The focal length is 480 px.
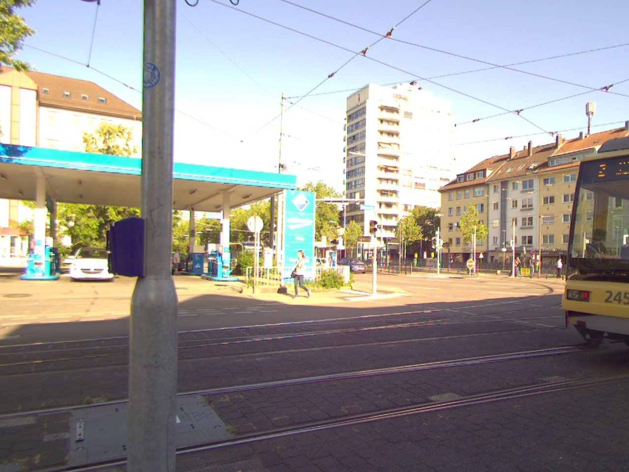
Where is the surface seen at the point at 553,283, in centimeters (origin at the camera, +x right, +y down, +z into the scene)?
(334, 64, 642)

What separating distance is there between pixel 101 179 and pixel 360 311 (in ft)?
61.5

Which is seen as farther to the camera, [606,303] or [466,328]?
[466,328]

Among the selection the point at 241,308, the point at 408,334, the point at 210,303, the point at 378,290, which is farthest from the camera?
the point at 378,290

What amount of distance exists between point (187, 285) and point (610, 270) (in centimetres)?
1618

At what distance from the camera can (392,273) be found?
124ft

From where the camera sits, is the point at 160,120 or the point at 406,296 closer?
the point at 160,120

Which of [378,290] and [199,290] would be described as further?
[378,290]

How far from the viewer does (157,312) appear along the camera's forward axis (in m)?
11.9

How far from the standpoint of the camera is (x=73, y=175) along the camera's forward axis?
79.0 ft

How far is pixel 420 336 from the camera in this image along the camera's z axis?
7.89 metres

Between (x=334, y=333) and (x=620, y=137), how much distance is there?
17.5 ft

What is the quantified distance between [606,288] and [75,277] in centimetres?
2178

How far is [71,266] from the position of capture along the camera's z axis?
21.8 meters

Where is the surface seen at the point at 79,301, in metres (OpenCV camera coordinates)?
(-6.69, 1.82, 14.55)

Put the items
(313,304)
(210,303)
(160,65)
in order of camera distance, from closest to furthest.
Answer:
1. (160,65)
2. (313,304)
3. (210,303)

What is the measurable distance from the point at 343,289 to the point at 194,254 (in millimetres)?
16266

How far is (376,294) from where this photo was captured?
1754 cm

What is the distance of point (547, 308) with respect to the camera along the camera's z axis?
22.2 feet

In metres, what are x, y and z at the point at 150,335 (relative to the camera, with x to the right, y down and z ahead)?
(-2.62, 1.54, 8.05)

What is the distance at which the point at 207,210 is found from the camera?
142ft

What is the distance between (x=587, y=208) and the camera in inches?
307

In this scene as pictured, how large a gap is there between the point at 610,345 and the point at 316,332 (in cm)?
450
